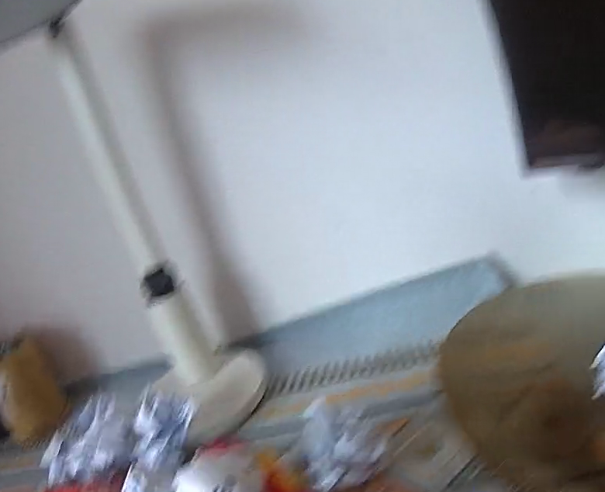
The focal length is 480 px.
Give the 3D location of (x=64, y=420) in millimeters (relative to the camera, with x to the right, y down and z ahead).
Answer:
(-308, 205, 529)

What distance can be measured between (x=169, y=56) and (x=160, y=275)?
0.760ft

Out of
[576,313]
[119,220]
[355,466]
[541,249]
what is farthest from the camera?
[541,249]

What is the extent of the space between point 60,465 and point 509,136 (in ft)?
1.82

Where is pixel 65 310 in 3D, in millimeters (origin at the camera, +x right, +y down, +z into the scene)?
(-305, 68, 561)

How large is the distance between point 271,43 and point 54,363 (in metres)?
0.49

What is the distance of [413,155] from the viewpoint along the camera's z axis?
0.48 metres

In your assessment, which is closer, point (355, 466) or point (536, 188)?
point (355, 466)

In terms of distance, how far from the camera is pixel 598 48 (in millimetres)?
335

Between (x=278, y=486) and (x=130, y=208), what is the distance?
0.961 feet

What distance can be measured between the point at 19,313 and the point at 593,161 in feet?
2.24

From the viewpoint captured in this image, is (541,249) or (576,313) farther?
(541,249)

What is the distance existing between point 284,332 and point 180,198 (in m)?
0.19

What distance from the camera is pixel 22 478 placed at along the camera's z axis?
0.43m

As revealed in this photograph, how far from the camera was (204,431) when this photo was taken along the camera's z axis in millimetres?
397

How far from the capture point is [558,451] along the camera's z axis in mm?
268

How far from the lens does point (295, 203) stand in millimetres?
504

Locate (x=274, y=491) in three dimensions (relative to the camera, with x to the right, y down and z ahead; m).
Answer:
(-0.019, 0.158, 0.281)

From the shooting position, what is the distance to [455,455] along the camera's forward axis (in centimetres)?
30.2

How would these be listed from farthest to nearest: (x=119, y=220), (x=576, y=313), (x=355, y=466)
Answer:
(x=119, y=220), (x=576, y=313), (x=355, y=466)

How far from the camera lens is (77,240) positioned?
53.2cm

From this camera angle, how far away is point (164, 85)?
1.557ft
